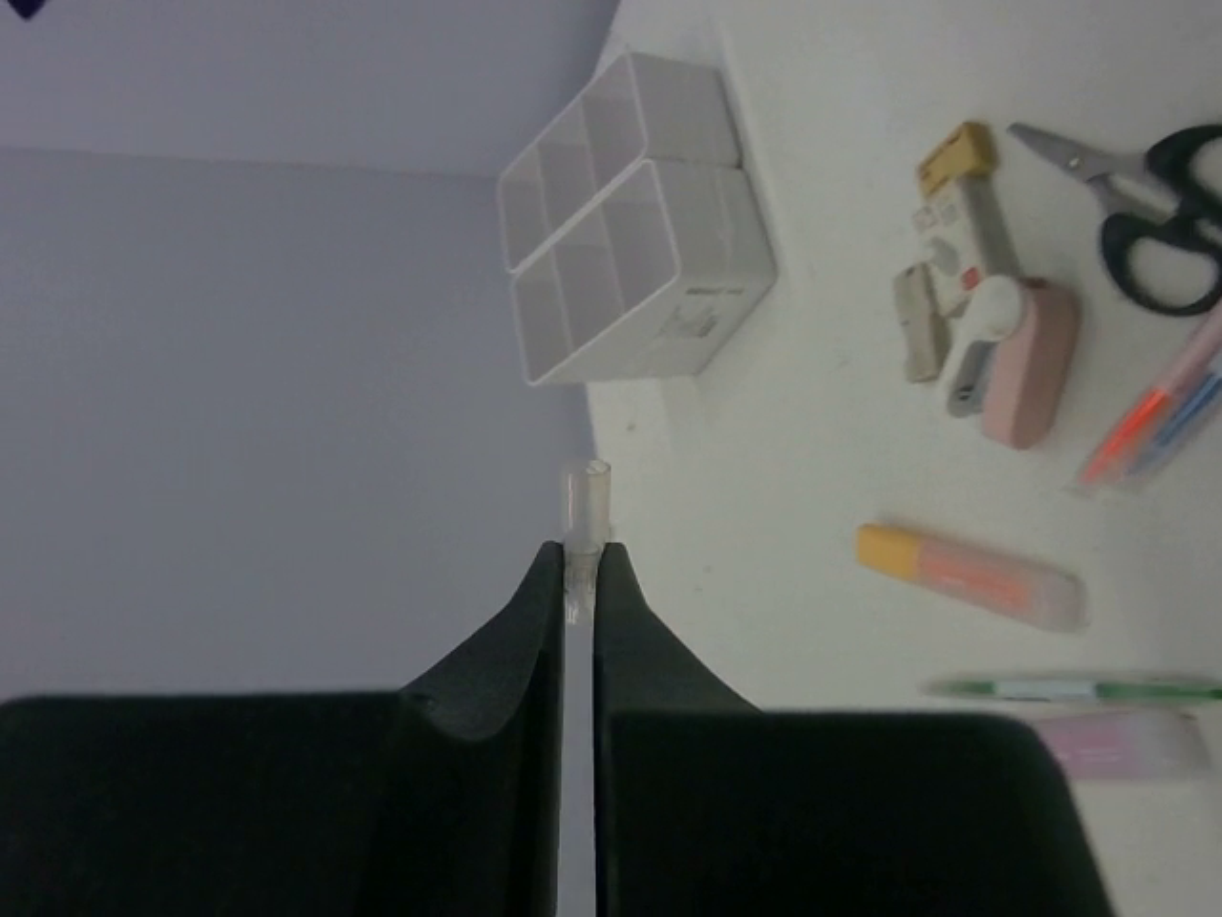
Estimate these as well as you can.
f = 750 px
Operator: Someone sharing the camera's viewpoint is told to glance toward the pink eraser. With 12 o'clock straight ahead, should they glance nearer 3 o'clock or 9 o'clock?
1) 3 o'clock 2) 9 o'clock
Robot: 1
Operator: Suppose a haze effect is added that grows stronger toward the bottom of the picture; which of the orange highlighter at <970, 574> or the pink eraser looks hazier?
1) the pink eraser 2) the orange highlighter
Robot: 2
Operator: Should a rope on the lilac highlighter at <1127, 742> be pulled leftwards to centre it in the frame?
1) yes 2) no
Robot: 1
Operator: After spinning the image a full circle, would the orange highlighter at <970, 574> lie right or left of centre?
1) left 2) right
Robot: 2
